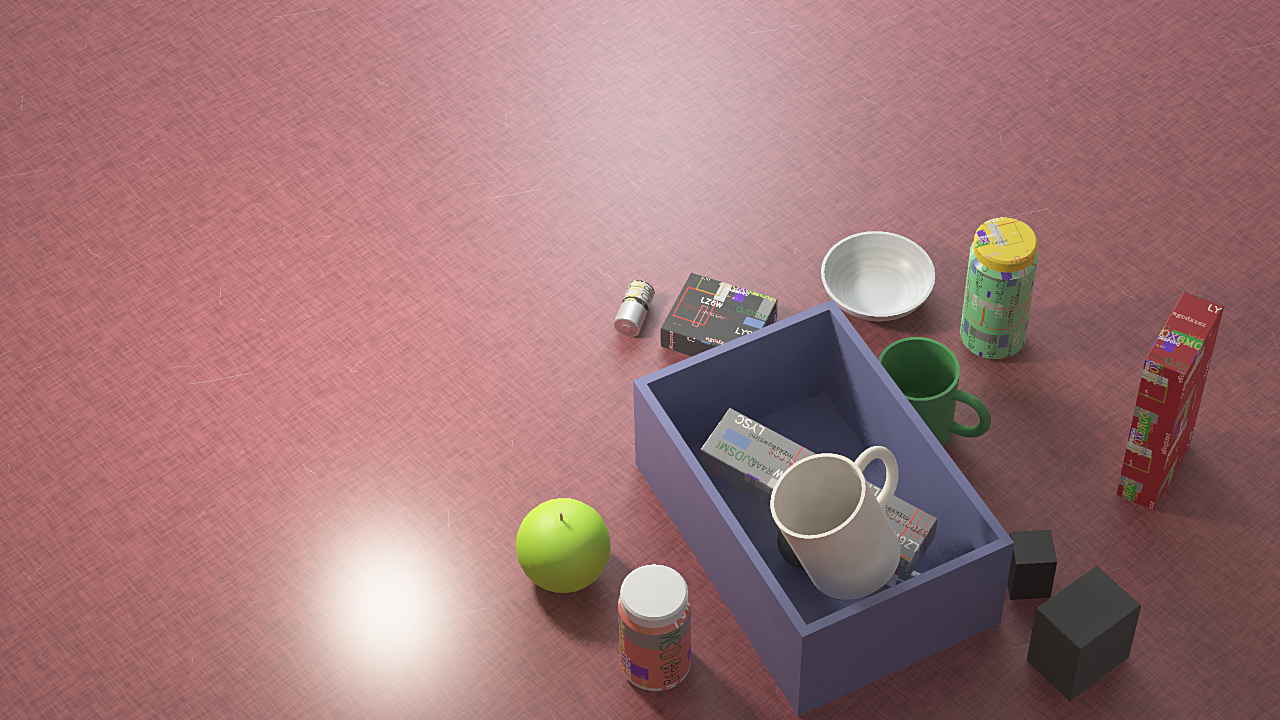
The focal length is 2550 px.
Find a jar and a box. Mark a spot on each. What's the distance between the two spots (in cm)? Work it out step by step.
Jar: at (999, 288), depth ≈ 229.5 cm
Box: at (1169, 399), depth ≈ 214.9 cm
Difference in the image plane ≈ 15.7 cm
Depth difference = 229.5 − 214.9 = 14.6 cm
Distance = √(difference in the image plane² + depth difference²) = √(15.7² + 14.6²) = 21.4 cm
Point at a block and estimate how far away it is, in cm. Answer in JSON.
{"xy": [1032, 565], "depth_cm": 216.8}
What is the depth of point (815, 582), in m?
2.112
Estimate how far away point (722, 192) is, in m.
2.521
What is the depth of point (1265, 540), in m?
2.242
